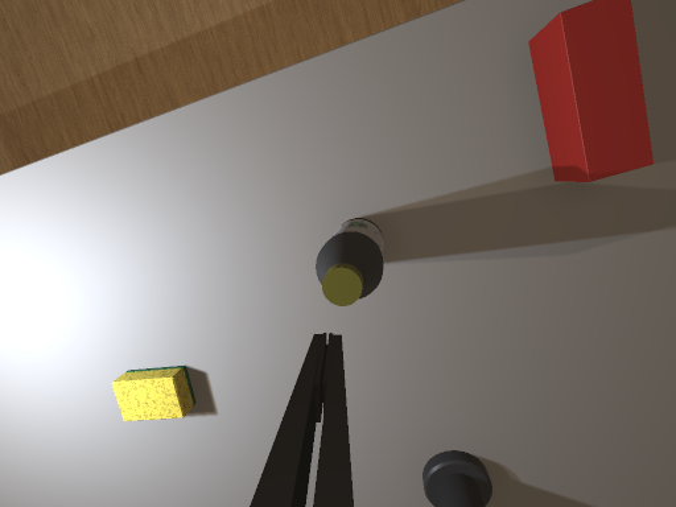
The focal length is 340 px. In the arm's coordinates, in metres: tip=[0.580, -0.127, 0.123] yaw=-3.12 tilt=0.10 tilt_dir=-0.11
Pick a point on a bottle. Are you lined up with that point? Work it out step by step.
Bottle: at (355, 255)
Where the gripper would land: (349, 284)
Gap right in the image ≈ 0.002 m
Gap up in the image ≈ 0.014 m
Image right, in the arm's axes = (cos(yaw), sin(yaw)) = (cos(-3.12), sin(-3.12)) = (-1.000, -0.022)
Image up, in the arm's axes = (-sin(yaw), cos(yaw)) = (0.022, -1.000)
Move = gap right × image right + gap up × image up = 0.002 × (-1.000, -0.022) + 0.014 × (0.022, -1.000) = (-0.002, -0.014) m
New position = tip + move = (0.580, -0.127) + (-0.002, -0.014) = (0.578, -0.141) m
Distance to move = √((-0.002)² + (-0.014)²) = 0.014 m
Lined up (within 0.02 m)? 0.014 < 0.02, so yes
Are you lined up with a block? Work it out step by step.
Block: at (592, 91)
Where the gripper would land: (349, 284)
Gap right in the image ≈ 0.204 m
Gap up in the image ≈ 0.149 m
Image right, in the arm's axes = (cos(yaw), sin(yaw)) = (cos(-3.12), sin(-3.12)) = (-1.000, -0.022)
Image up, in the arm's axes = (-sin(yaw), cos(yaw)) = (0.022, -1.000)
Move = gap right × image right + gap up × image up = 0.204 × (-1.000, -0.022) + 0.149 × (0.022, -1.000) = (-0.201, -0.153) m
New position = tip + move = (0.580, -0.127) + (-0.201, -0.153) = (0.379, -0.280) m
Distance to move = √((-0.201)² + (-0.153)²) = 0.253 m
Lined up (within 0.02 m)? 0.253 ≥ 0.02, so no
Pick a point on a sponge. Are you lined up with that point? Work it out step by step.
Sponge: at (155, 394)
Where the gripper would land: (349, 284)
Gap right in the image ≈ -0.285 m
Gap up in the image ≈ -0.216 m
Image right, in the arm's axes = (cos(yaw), sin(yaw)) = (cos(-3.12), sin(-3.12)) = (-1.000, -0.022)
Image up, in the arm's axes = (-sin(yaw), cos(yaw)) = (0.022, -1.000)
Move = gap right × image right + gap up × image up = -0.285 × (-1.000, -0.022) + (-0.216) × (0.022, -1.000) = (0.280, 0.222) m
New position = tip + move = (0.580, -0.127) + (0.280, 0.222) = (0.860, 0.095) m
Distance to move = √(0.280² + 0.222²) = 0.357 m
Lined up (within 0.02 m)? 0.357 ≥ 0.02, so no
